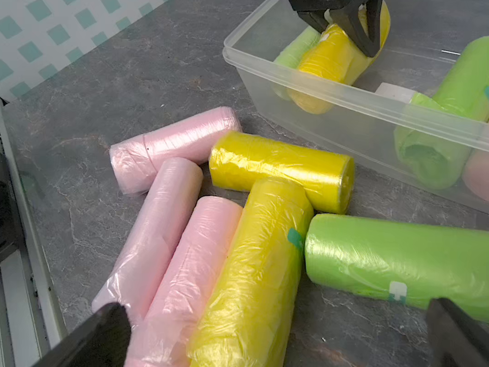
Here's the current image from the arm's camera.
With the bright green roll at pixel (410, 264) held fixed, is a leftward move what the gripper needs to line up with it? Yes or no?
no
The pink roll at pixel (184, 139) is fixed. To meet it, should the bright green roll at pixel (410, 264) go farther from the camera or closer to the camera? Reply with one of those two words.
farther
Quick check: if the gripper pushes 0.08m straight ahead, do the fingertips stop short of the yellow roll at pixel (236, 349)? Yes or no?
no
